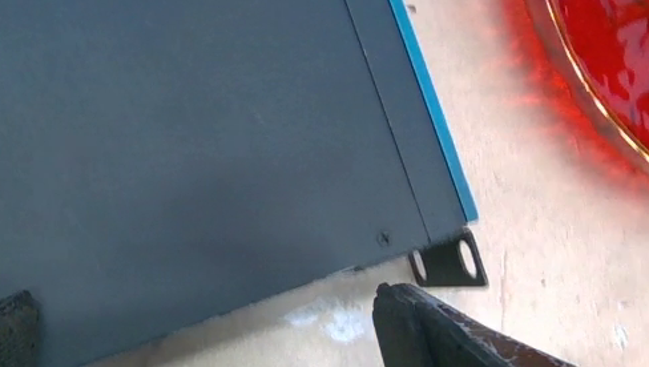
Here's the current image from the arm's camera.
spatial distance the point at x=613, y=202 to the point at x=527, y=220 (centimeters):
4.5
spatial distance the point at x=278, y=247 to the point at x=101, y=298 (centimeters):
5.2
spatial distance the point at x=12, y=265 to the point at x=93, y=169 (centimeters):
3.4
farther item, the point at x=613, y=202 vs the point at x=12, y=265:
point at x=613, y=202
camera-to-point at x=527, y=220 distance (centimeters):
25.2
